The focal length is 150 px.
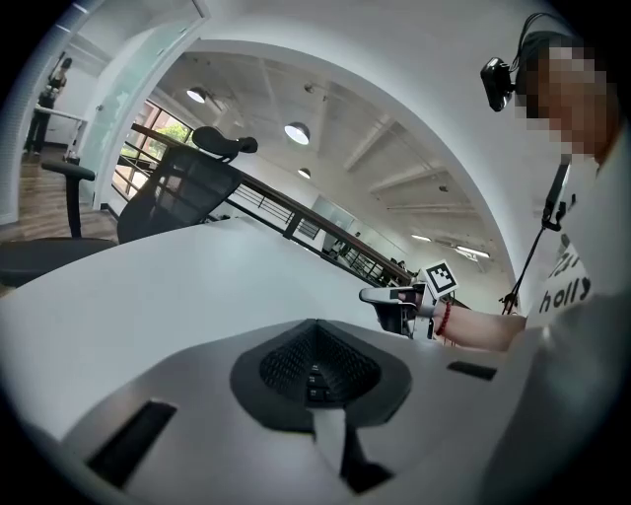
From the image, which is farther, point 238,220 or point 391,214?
point 391,214

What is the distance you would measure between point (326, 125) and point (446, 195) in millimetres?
3816

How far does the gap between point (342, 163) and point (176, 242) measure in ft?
20.486

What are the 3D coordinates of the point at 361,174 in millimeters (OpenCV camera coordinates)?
(1852, -3015, 5416)

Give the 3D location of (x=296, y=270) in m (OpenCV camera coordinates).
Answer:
(-0.069, 0.079, 0.551)

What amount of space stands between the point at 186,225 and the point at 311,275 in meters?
0.473

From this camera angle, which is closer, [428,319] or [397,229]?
[428,319]

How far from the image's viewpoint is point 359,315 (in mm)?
499

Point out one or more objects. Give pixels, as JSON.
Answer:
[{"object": "red bead bracelet", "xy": [445, 322]}]

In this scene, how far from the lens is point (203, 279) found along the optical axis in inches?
9.32

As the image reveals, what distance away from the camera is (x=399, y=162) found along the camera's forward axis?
11.278 ft

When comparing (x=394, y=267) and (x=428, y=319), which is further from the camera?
(x=394, y=267)

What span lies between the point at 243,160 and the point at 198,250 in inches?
261.01

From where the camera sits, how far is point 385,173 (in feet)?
14.400

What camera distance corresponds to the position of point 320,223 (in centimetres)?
100.6

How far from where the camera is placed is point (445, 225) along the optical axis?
4.180 m

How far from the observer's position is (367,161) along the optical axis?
4.387m

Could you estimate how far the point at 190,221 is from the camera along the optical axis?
379mm
